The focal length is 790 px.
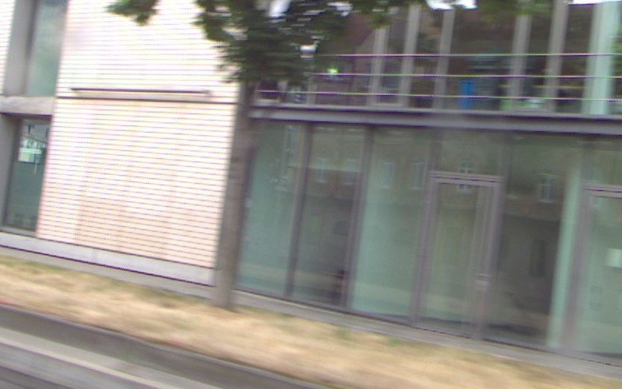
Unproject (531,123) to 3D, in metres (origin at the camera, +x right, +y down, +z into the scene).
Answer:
(4.08, -1.25, 14.68)

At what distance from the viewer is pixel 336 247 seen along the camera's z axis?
20.1 m

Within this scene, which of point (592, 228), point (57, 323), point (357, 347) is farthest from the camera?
point (592, 228)

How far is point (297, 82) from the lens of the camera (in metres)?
11.1

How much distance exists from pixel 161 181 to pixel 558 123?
9301 mm

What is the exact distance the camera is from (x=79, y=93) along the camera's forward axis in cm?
2070

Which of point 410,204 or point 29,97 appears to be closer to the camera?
point 410,204

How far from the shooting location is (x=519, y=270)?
19.5 meters

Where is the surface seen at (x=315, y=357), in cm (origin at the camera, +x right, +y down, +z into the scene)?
(4, 140, 694)

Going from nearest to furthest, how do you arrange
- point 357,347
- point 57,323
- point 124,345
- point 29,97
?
point 124,345 → point 57,323 → point 357,347 → point 29,97

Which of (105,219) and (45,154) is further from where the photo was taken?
(45,154)

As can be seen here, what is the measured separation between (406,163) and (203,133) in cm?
475

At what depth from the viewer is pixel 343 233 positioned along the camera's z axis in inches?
796

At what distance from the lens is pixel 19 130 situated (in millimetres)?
22670

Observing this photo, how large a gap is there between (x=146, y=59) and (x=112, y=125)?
1831 millimetres

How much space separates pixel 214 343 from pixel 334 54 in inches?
210

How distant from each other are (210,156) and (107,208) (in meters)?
3.35

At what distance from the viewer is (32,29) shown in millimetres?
22727

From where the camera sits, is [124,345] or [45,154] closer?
[124,345]

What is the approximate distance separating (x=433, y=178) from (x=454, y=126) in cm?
109

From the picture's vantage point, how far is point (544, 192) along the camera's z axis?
65.3 feet

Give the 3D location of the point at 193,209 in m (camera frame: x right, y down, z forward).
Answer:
(-2.73, 0.34, 18.31)

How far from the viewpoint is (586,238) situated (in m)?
14.1
